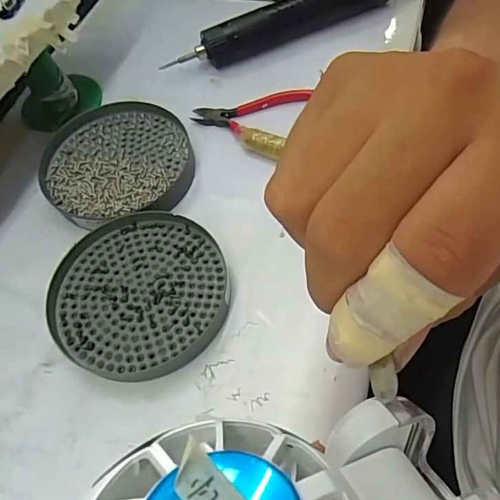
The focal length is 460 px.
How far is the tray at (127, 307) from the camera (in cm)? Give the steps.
Endpoints: (46, 297), (230, 297)
Actual size ≈ 12.4 cm
Size in the image = 230 - 46 = 184 px
Depth = focal length * actual size / size in the image = 460 * 12.4 / 184 = 31.0 cm
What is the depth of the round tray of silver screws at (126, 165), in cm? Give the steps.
Endpoints: (39, 165), (195, 165)
Actual size ≈ 12.3 cm
Size in the image = 195 - 39 = 156 px
Depth = focal length * actual size / size in the image = 460 * 12.3 / 156 = 36.3 cm
